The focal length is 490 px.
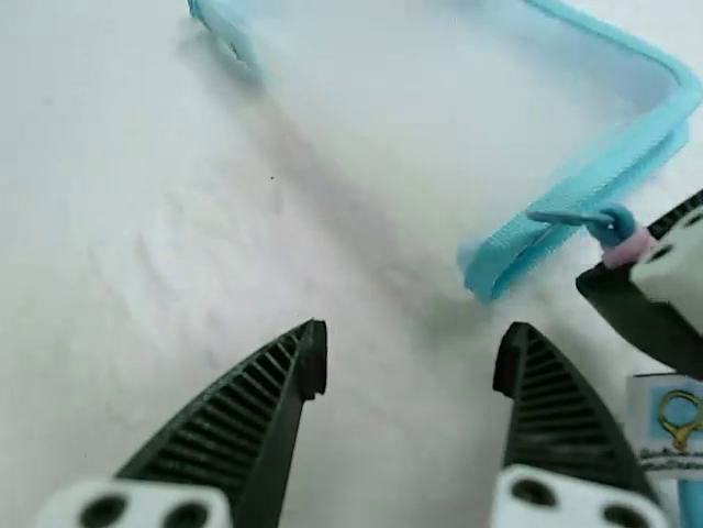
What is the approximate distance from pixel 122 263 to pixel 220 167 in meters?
0.064

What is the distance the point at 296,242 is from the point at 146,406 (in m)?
0.088

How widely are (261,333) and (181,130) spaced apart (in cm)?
12.5

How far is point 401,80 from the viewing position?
0.830 feet

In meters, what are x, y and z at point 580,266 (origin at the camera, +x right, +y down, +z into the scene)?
(0.089, 0.002, 0.194)

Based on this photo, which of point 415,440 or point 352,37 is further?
point 352,37

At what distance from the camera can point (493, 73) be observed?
0.247 meters

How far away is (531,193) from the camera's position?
21.3 centimetres

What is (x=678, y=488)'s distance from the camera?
148 mm

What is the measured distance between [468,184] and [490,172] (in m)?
0.011

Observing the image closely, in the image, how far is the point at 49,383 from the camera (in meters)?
0.201

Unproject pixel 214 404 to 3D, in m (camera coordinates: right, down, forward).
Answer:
(-0.027, 0.028, 0.100)

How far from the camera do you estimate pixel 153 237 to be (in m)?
0.229

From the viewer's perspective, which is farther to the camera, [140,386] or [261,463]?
[140,386]

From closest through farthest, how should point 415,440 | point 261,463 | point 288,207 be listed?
point 261,463
point 415,440
point 288,207

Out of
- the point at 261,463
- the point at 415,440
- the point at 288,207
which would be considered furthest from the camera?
the point at 288,207

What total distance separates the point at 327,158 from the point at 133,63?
14.4cm

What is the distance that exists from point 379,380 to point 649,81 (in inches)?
7.48

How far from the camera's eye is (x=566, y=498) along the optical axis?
0.239ft

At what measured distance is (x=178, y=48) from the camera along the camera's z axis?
0.956 ft

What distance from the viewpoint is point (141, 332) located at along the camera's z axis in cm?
20.7

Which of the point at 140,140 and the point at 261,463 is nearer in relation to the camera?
the point at 261,463

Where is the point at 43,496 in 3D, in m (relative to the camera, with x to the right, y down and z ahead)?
(-0.111, 0.085, 0.179)
